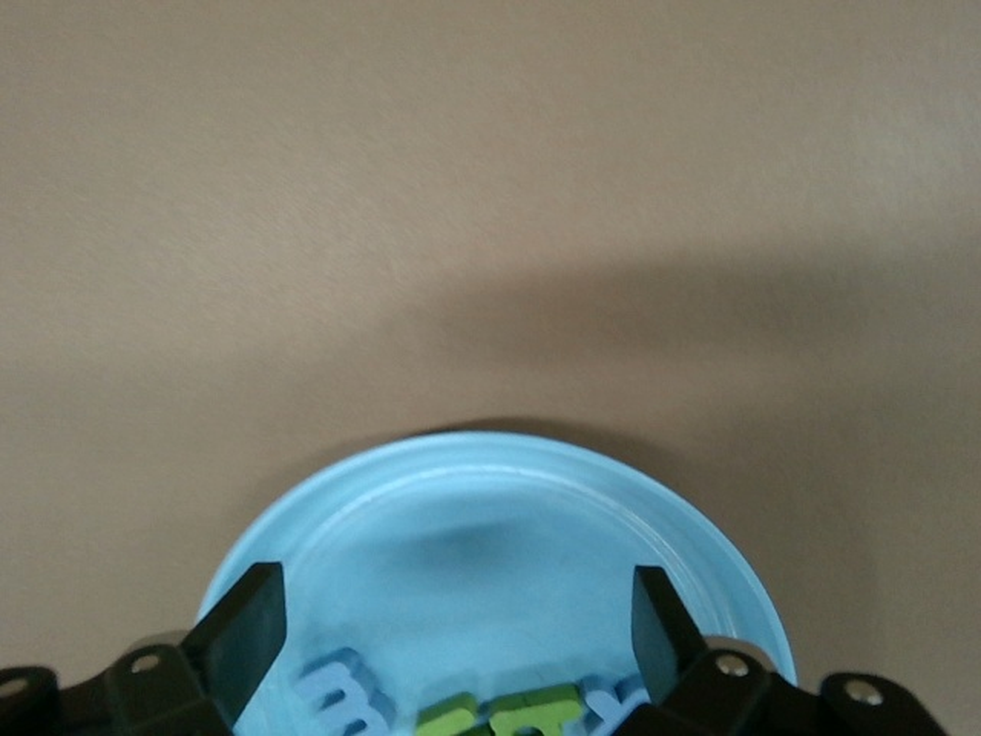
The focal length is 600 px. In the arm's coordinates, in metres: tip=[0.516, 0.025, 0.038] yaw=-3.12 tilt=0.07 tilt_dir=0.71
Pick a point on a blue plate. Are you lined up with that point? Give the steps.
Blue plate: at (468, 558)
Going straight down, the gripper lands at: (472, 539)
Offset right in the picture: about -0.001 m
Offset up in the picture: about -0.008 m
Picture right, in the arm's axes = (cos(yaw), sin(yaw)) = (cos(-3.12), sin(-3.12)) = (-1.000, -0.022)
Picture up, in the arm's axes = (-sin(yaw), cos(yaw)) = (0.022, -1.000)
Move = offset right * picture right + offset up * picture up = -0.001 * (-1.000, -0.022) + (-0.008) * (0.022, -1.000) = (0.001, 0.008) m
Goal = tip + move = (0.516, 0.025) + (0.001, 0.008) = (0.517, 0.033) m
Length of the move = sqrt(0.001^2 + 0.008^2) = 0.008 m
Lined up (within 0.02 m)? 0.008 < 0.02, so yes
